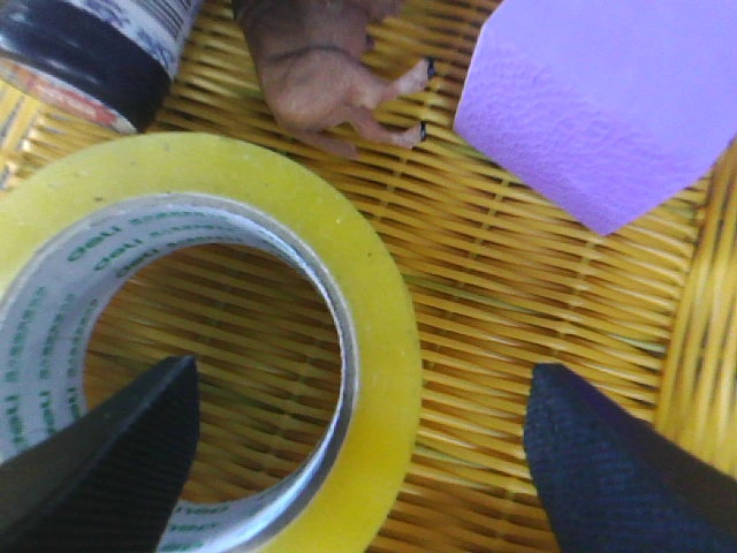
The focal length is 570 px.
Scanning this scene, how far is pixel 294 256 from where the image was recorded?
13.5cm

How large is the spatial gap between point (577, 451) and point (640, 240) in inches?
4.49

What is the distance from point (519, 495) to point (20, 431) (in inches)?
5.29

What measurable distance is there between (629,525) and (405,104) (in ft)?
0.464

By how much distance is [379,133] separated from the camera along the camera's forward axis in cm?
18.4

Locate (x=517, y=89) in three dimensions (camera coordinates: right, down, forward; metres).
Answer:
(0.039, -0.044, 0.145)

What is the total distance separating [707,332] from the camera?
0.172 meters

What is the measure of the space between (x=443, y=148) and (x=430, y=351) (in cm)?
6.7

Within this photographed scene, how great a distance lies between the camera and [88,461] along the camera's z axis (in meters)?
0.074

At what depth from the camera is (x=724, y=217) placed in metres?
0.182

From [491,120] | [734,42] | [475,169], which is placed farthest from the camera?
[475,169]

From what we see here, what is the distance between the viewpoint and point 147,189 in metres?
0.134

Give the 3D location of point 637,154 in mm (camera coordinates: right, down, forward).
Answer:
(64, -26, 135)

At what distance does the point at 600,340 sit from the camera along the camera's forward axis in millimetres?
180

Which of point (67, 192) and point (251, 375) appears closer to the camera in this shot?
point (67, 192)

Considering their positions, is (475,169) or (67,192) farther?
(475,169)

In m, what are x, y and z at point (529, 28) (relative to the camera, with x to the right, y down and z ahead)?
(0.038, -0.055, 0.134)

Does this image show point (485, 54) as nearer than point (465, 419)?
Yes

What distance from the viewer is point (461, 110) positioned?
175mm

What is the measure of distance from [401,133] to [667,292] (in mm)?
100

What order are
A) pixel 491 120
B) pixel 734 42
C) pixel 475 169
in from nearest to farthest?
pixel 734 42 < pixel 491 120 < pixel 475 169

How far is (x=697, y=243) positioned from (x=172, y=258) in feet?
0.555

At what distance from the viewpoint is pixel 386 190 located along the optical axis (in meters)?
0.187
